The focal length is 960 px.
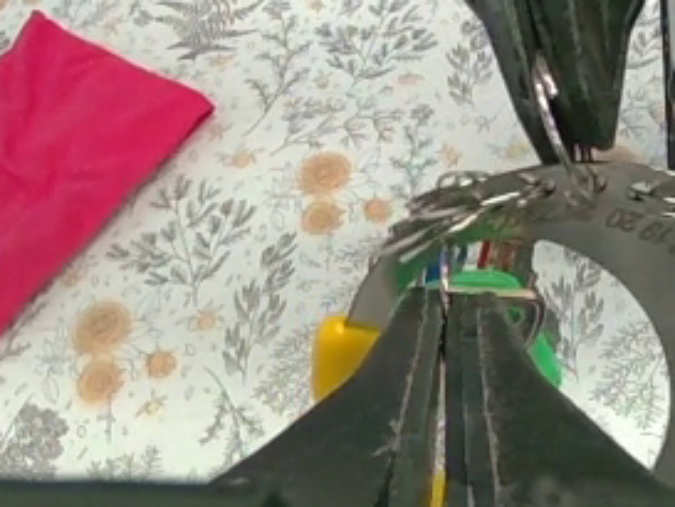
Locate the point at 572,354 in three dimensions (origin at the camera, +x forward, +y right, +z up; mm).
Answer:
(567, 140, -60)

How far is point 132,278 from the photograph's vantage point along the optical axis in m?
0.673

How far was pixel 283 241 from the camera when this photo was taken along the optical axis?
66.6cm

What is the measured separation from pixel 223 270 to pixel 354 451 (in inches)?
22.89

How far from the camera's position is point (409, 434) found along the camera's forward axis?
0.089 m

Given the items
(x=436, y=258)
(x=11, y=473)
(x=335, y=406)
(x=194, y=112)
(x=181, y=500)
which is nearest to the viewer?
(x=181, y=500)

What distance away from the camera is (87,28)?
0.856 meters

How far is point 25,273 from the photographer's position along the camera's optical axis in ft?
2.220

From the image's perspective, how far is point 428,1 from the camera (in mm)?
788

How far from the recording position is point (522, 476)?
77 mm

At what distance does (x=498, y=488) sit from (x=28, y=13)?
89.3 centimetres

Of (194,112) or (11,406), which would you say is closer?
(11,406)

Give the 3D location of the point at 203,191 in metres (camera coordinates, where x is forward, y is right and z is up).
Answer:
(0.708, -0.094, 0.045)

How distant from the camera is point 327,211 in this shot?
67.3 cm

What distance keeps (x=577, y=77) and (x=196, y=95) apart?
0.635 m

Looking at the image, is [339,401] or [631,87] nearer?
[339,401]

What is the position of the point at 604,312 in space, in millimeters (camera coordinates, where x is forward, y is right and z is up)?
(578, 164, -36)

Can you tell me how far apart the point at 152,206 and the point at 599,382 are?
342 millimetres

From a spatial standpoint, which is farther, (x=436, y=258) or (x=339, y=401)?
(x=436, y=258)

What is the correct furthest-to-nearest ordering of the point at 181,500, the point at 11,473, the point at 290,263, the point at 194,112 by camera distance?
the point at 194,112
the point at 290,263
the point at 11,473
the point at 181,500

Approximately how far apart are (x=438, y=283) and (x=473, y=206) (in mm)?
13

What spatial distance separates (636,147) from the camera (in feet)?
2.136

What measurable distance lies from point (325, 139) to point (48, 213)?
200 millimetres
